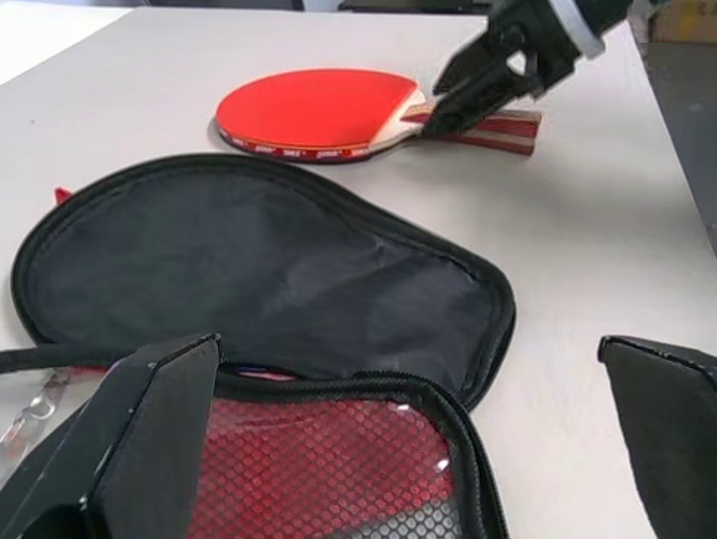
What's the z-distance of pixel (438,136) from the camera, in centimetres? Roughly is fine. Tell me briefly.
The estimated depth of pixel (438,136) from the camera is 43cm.
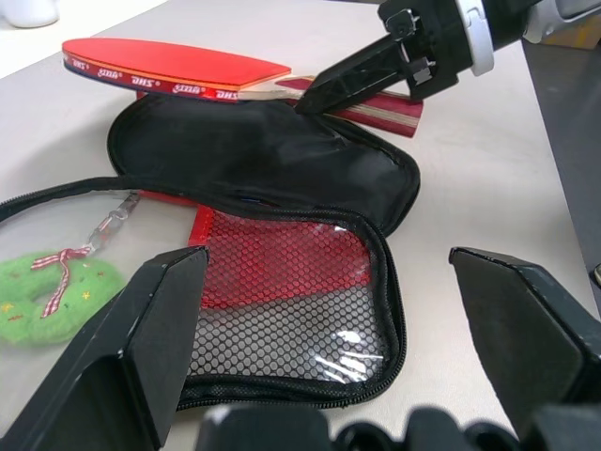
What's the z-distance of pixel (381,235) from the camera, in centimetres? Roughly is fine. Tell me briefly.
The estimated depth of pixel (381,235) from the camera is 23cm.
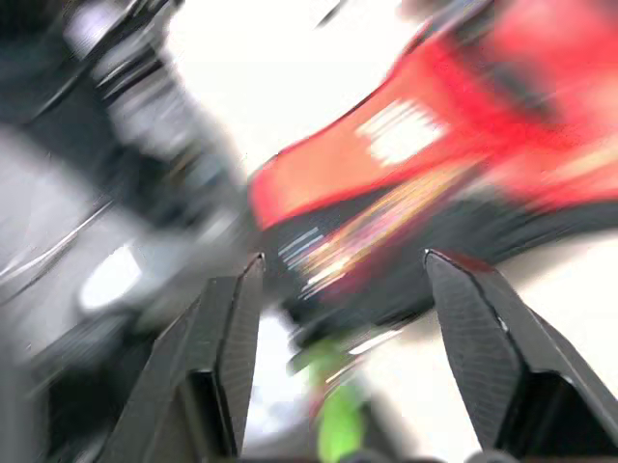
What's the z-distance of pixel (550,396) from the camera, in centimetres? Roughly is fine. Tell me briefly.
The estimated depth of pixel (550,396) from the camera is 6cm.
